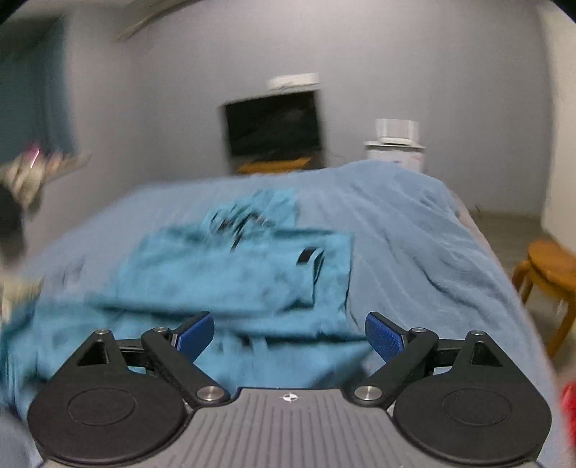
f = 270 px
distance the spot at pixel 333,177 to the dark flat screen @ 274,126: 97.8 centimetres.
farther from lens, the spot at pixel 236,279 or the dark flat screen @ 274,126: The dark flat screen @ 274,126.
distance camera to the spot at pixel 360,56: 158.6 centimetres.
